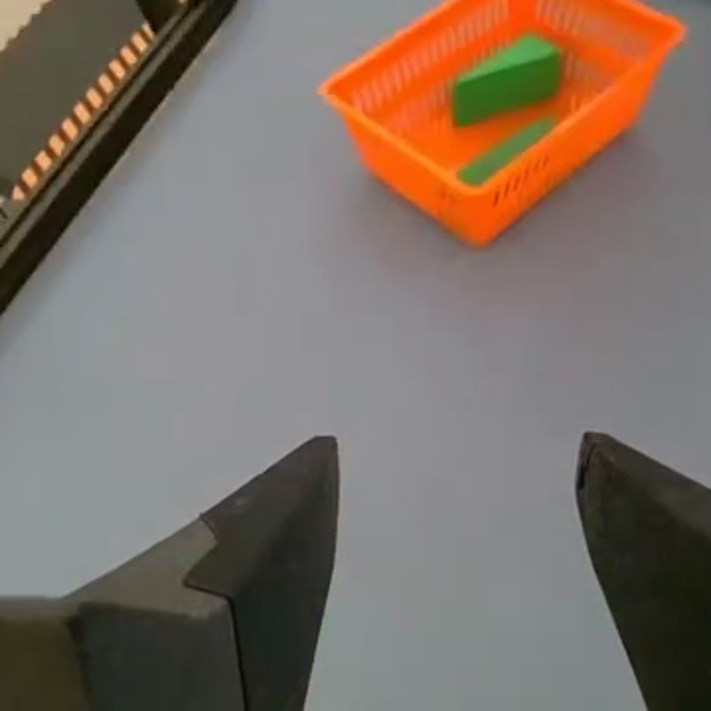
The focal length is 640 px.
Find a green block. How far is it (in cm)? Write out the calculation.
Location: (508, 81)
Edges: (454, 94), (562, 58)
Size in the image = sqrt((562 - 454)^2 + (94 - 58)^2) = 114 px
Physical size ≈ 6.3 cm
Distance from the camera = focal length * physical size / size in the image = 640 * 6.3 / 114 = 35.4 cm
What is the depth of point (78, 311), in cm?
34.7
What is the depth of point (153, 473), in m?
0.294
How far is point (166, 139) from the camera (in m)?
0.406
